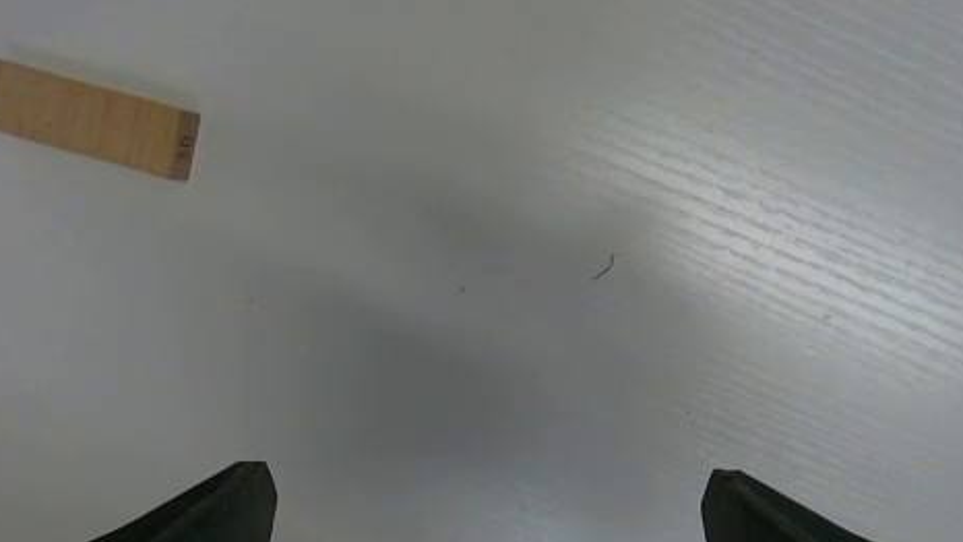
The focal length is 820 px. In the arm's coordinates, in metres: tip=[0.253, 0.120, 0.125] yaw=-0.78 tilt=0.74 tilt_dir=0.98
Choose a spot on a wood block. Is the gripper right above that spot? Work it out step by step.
Wood block: pixel (48, 108)
Where the gripper would land: (553, 381)
Gap right in the picture ≈ -0.177 m
Gap up in the picture ≈ 0.096 m
Picture right, in the arm's axes = (cos(yaw), sin(yaw)) = (cos(-0.78), sin(-0.78)) = (0.711, -0.703)
Picture up, in the arm's axes = (-sin(yaw), cos(yaw)) = (0.703, 0.711)
Move = gap right * picture right + gap up * picture up = -0.177 * (0.711, -0.703) + 0.096 * (0.703, 0.711) = (-0.058, 0.193) m
New position = tip + move = (0.253, 0.120) + (-0.058, 0.193) = (0.195, 0.313) m
Distance to move = sqrt((-0.058)^2 + 0.193^2) = 0.202 m
Lined up (within 0.02 m)? 0.202 >= 0.02, so no
